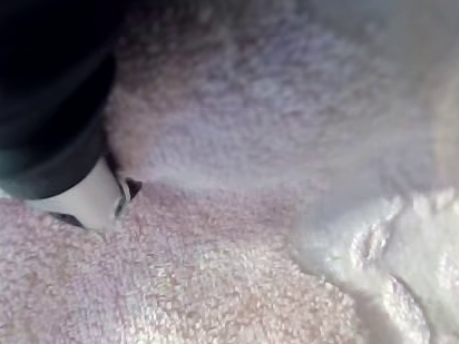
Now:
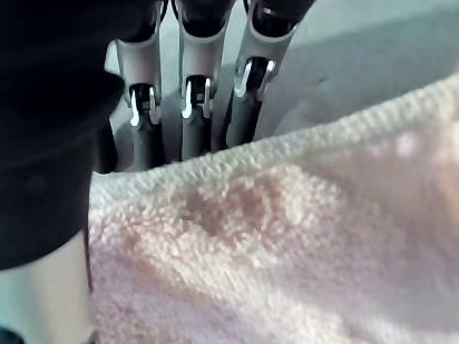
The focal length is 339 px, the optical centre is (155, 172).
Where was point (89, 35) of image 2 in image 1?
on the gripper
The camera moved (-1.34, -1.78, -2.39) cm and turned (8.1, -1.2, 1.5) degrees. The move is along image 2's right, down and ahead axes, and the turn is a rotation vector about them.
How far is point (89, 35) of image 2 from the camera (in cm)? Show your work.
Match in image 1: it moves with the camera, so can't triangulate
Depth ≈ 5.1 cm
